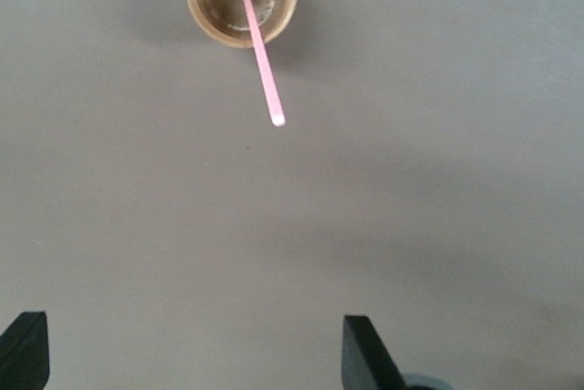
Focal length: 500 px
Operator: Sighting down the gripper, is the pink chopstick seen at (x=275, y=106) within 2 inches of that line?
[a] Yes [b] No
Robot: b
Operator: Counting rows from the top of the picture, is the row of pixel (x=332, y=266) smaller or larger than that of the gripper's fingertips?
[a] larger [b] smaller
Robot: b
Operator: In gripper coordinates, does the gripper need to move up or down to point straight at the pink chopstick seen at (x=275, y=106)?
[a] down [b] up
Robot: b
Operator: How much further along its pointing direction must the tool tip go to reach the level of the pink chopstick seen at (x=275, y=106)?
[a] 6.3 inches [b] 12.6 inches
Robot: a
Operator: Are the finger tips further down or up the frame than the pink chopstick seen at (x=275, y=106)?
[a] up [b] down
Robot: b
